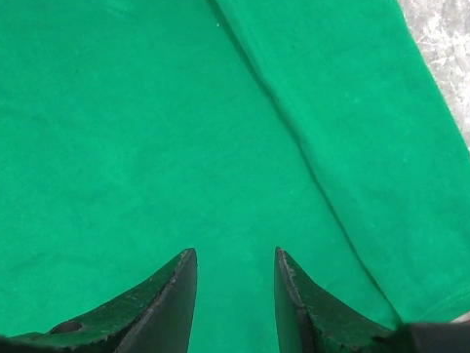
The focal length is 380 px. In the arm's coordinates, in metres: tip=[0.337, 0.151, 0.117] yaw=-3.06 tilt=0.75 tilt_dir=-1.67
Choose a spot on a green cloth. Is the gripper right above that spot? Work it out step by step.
Green cloth: at (115, 130)
Spot straight below the gripper: (214, 218)
Offset right in the image ≈ -0.061 m
Offset up in the image ≈ 0.056 m
Image right, in the arm's axes = (cos(yaw), sin(yaw)) = (cos(-3.06), sin(-3.06)) = (-0.997, -0.082)
Image up, in the arm's axes = (-sin(yaw), cos(yaw)) = (0.082, -0.997)
Move = offset right · image right + offset up · image up = -0.061 · (-0.997, -0.082) + 0.056 · (0.082, -0.997) = (0.065, -0.051) m
New position = tip + move = (0.337, 0.151) + (0.065, -0.051) = (0.402, 0.100) m
Distance to move = √(0.065² + (-0.051)²) = 0.083 m
Lined up (within 0.02 m)? 0.083 ≥ 0.02, so no
